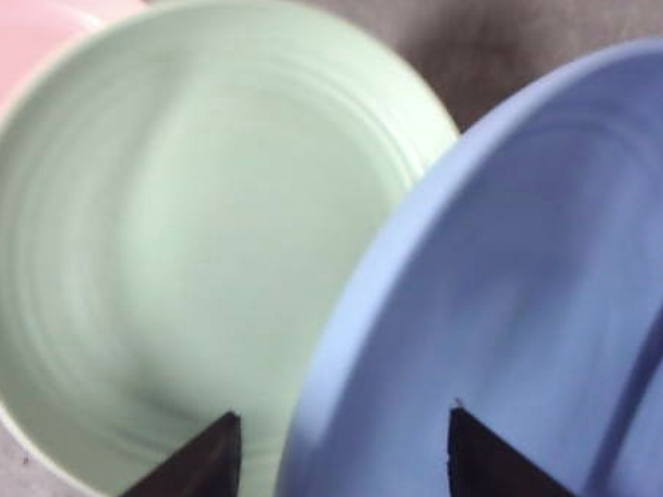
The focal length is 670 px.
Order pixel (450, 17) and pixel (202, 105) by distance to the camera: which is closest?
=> pixel (202, 105)
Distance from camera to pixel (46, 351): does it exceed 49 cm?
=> no
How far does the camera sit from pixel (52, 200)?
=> 24.1 cm
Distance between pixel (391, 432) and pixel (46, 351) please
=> 15.6 cm
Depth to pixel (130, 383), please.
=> 26.3 cm
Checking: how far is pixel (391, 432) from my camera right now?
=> 13.9 cm
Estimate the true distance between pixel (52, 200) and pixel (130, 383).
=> 7.7 cm
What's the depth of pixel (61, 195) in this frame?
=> 24.3 cm
